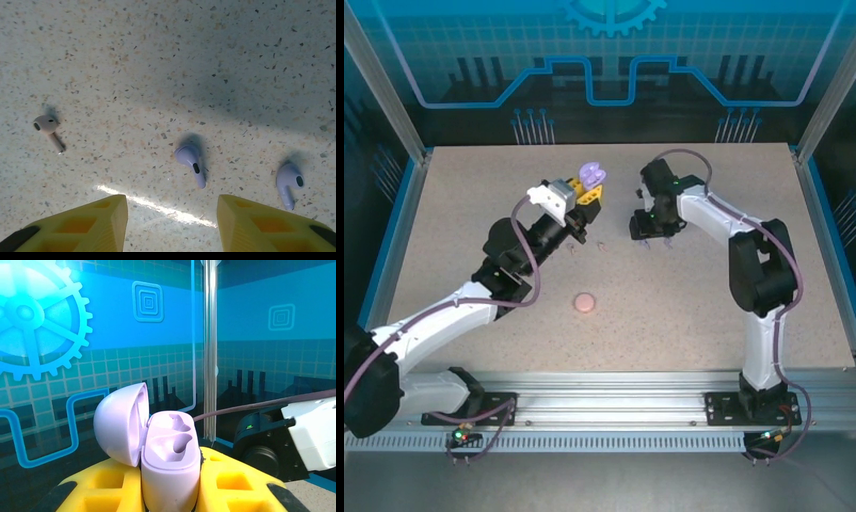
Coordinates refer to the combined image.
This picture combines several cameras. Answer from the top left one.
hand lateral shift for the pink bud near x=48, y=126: Left: 9 centimetres
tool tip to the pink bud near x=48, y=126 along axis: 7 centimetres
